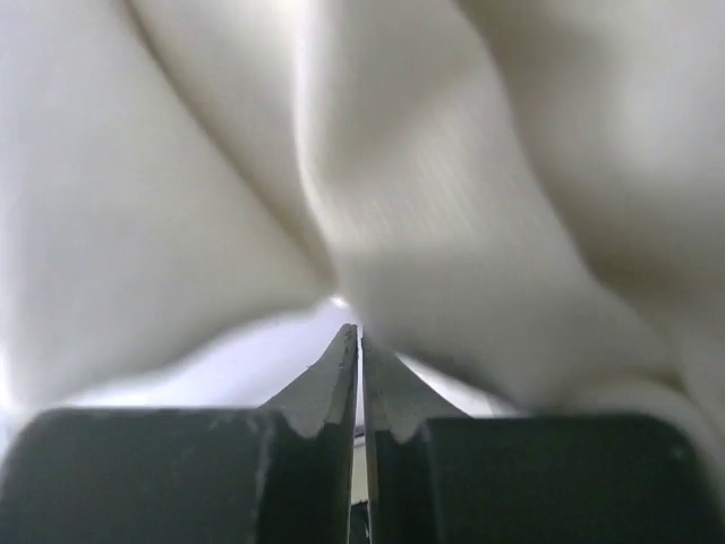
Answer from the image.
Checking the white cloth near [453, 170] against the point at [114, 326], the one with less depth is the white cloth near [453, 170].
